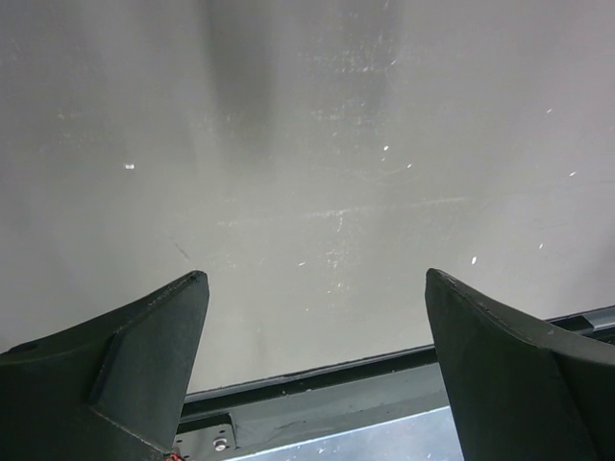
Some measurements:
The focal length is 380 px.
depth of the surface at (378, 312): 12 in.
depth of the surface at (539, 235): 12 in.
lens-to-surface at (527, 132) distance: 9 in.
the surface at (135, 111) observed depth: 6 in.
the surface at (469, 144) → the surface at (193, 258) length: 7 in.
